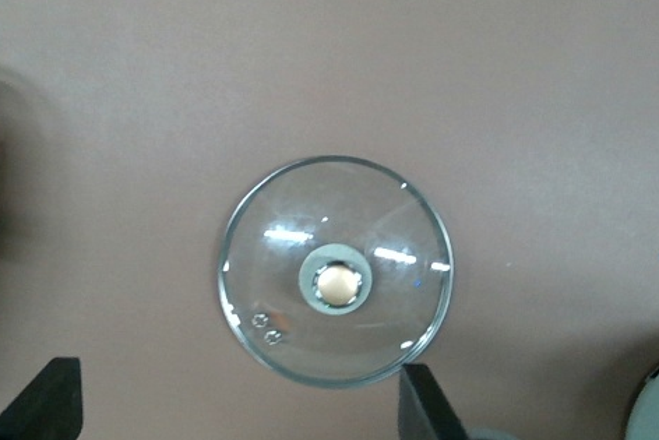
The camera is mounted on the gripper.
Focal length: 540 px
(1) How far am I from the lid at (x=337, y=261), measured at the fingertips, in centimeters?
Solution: around 34.9 cm
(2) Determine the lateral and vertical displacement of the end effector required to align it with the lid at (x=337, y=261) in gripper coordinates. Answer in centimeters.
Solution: 6.8 cm to the right, then 3.7 cm down
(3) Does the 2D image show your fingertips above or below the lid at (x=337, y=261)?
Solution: below
